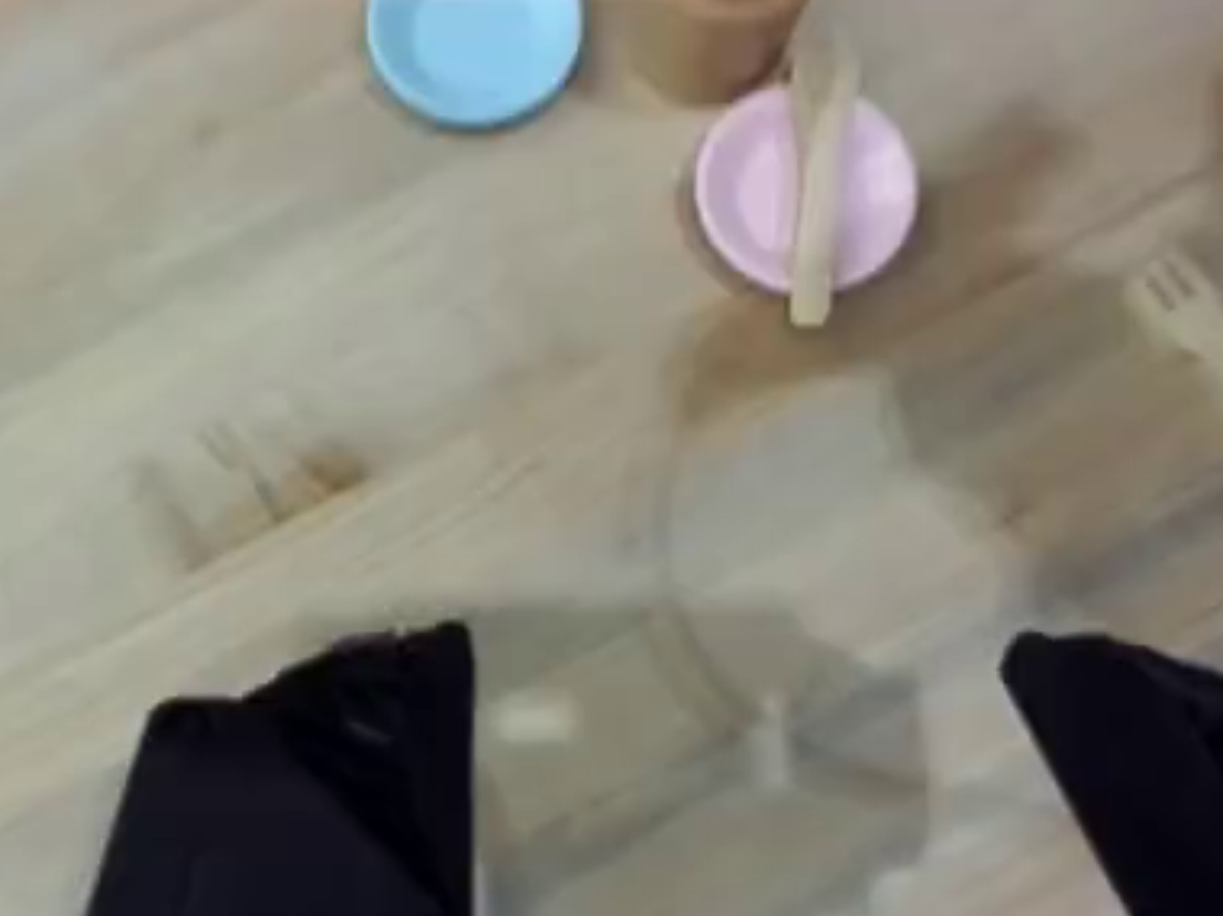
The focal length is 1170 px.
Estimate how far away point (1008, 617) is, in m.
0.415
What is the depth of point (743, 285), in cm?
43.0
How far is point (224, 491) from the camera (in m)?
0.422
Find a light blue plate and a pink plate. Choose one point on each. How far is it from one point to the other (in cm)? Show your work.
Light blue plate: pixel (475, 46), depth ≈ 43.8 cm
Pink plate: pixel (750, 146), depth ≈ 42.9 cm
Gap across the image ≈ 10.8 cm
Depth gap = 43.8 − 42.9 = 0.9 cm
Total distance = √(gap across the image² + depth gap²) = √(10.8² + 0.9²) = 10.8 cm
